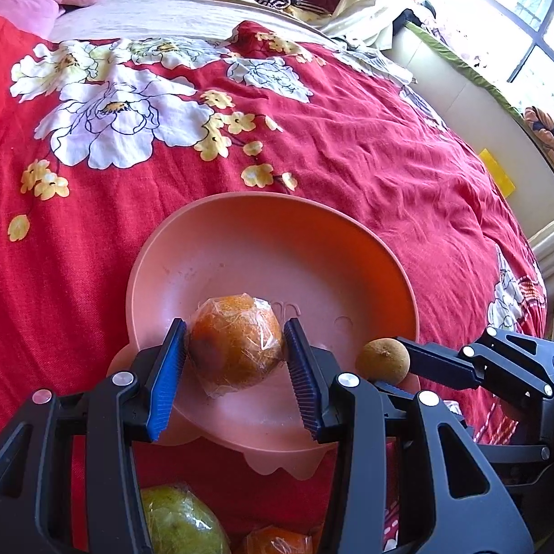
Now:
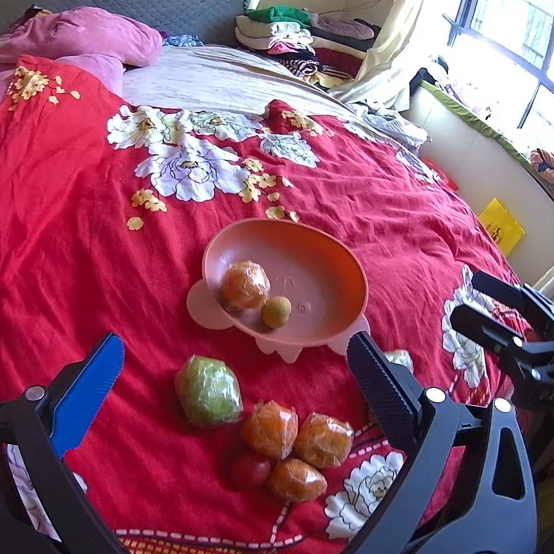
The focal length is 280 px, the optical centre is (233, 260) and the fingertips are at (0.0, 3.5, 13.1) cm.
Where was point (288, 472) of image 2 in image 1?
out of view
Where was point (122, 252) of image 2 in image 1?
out of view
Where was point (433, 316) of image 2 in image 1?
[479, 331]
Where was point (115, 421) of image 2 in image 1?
out of view
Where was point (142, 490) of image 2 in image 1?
out of view
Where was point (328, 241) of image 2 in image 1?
[354, 229]
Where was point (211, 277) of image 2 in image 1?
[148, 330]
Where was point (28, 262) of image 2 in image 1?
out of view
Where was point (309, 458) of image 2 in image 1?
out of view
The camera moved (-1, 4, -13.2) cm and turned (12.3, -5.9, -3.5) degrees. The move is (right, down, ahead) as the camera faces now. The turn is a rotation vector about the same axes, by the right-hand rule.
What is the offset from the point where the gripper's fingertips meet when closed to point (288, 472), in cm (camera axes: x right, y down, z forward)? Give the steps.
Same point in image 1: out of view, so can't triangulate
Estimated depth ≈ 14.5 cm
Right of the camera ≈ 3.7 cm
Down from the camera ≈ 14.3 cm
From the fingertips = (right, down, depth) - fingertips = (3.7, 14.3, 14.5) - (0.0, 3.5, 13.1) = (3.7, 10.8, 1.4) cm
Would the fingertips close on that exact spot? no
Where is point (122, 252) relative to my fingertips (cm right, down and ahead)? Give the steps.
Same point in image 1: out of view, so can't triangulate
Estimated depth ≈ 24.7 cm
Right of the camera ≈ -10.3 cm
Down from the camera ≈ -0.8 cm
From the fingertips = (right, down, depth) - fingertips = (-10.3, -0.8, 24.7) - (0.0, 3.5, 13.1) = (-10.3, -4.3, 11.6) cm
Would the fingertips close on that exact spot? no
